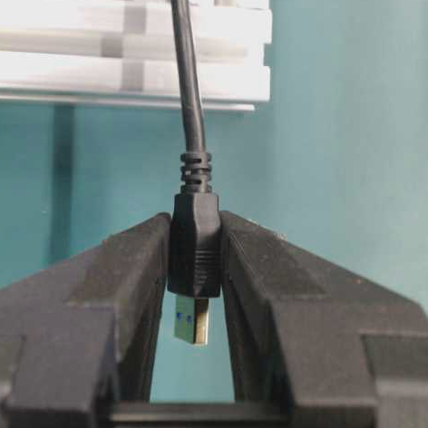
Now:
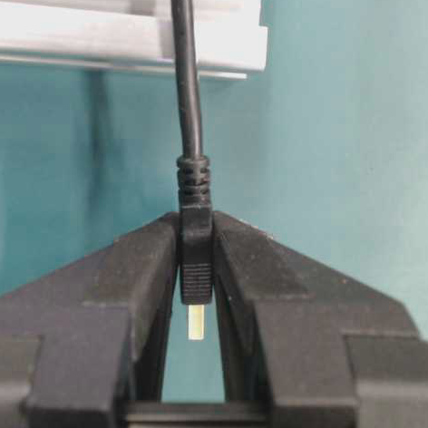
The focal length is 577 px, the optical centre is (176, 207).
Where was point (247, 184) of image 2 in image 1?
[257, 198]
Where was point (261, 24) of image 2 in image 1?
[264, 64]
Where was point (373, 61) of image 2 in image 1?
[358, 92]
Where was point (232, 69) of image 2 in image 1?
[242, 101]
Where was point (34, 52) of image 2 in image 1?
[83, 92]
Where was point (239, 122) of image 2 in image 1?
[249, 146]
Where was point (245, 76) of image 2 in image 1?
[252, 108]
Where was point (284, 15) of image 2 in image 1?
[282, 58]
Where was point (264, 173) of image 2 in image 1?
[271, 188]
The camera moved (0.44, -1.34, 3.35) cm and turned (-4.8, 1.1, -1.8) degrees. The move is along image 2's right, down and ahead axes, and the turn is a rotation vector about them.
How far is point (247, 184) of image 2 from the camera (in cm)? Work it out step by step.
Same point in image 1: (257, 198)
Lens distortion: small
Corrected for the turn = (257, 198) rotated by (4.8, -1.1, 1.8) degrees = (247, 152)
Parallax in y = 152 - 184 = -32 px
Pixels from centre = 152 - 207 = -55 px
Depth = (focal length * move down - pixels from centre * move ahead) / parallax = (577 * (-1.34) - (-55) * 3.35) / (-32) = (-773.18 - (-184.25)) / (-32) = -588.93 / (-32) = 18.4 cm
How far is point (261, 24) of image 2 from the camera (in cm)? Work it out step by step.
Same point in image 1: (264, 64)
Lens distortion: small
Corrected for the turn = (264, 64) rotated by (4.8, -1.1, 1.8) degrees = (260, 15)
Parallax in y = 15 - 24 = -9 px, too small to triangulate
Depth by eye: about 17.6 cm
